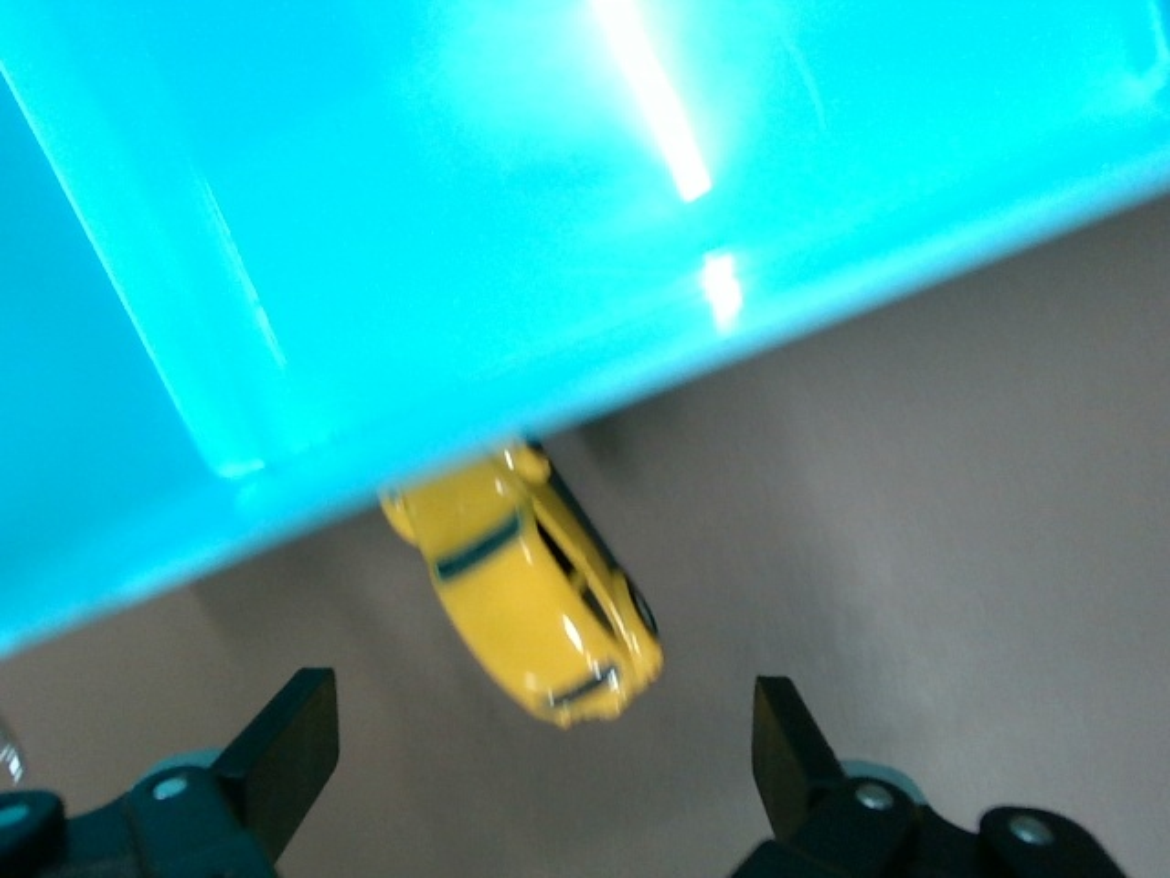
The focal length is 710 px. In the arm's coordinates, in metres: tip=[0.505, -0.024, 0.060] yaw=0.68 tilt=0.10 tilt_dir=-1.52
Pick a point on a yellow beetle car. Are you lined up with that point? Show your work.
Yellow beetle car: at (531, 584)
Where the gripper would land: (561, 648)
Gap right in the picture ≈ -0.008 m
Gap up in the picture ≈ 0.019 m
Picture right, in the arm's axes = (cos(yaw), sin(yaw)) = (cos(0.68), sin(0.68)) = (0.778, 0.629)
Picture up, in the arm's axes = (-sin(yaw), cos(yaw)) = (-0.629, 0.778)
Move = gap right × picture right + gap up × picture up = -0.008 × (0.778, 0.629) + 0.019 × (-0.629, 0.778) = (-0.018, 0.010) m
Goal = tip + move = (0.505, -0.024) + (-0.018, 0.010) = (0.487, -0.014) m
Distance to move = √((-0.018)² + 0.010²) = 0.021 m
Lined up (within 0.02 m)? 0.021 ≥ 0.02, so no
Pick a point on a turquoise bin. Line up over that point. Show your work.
Turquoise bin: at (326, 247)
Where the gripper would land: (561, 648)
Gap right in the picture ≈ -0.070 m
Gap up in the picture ≈ 0.113 m
Picture right, in the arm's axes = (cos(yaw), sin(yaw)) = (cos(0.68), sin(0.68)) = (0.778, 0.629)
Picture up, in the arm's axes = (-sin(yaw), cos(yaw)) = (-0.629, 0.778)
Move = gap right × picture right + gap up × picture up = -0.070 × (0.778, 0.629) + 0.113 × (-0.629, 0.778) = (-0.126, 0.044) m
Goal = tip + move = (0.505, -0.024) + (-0.126, 0.044) = (0.379, 0.020) m
Distance to move = √((-0.126)² + 0.044²) = 0.133 m
Lined up before the move (within 0.02 m)? 0.133 ≥ 0.02, so no
